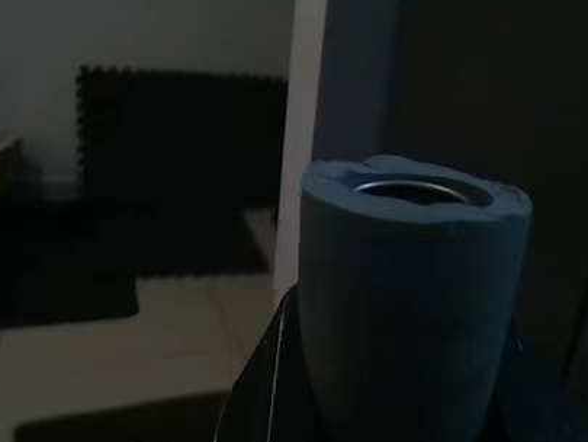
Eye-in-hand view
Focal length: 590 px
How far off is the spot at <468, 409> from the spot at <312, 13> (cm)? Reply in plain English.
Approximately 89.9 cm.
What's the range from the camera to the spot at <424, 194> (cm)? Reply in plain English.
7.1 cm or so.
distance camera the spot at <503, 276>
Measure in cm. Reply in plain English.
I'd estimate 6.1 cm.
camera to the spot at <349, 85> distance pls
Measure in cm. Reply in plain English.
Close to 90.5 cm.
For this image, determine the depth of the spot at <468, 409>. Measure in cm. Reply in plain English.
The depth is 6.7 cm.
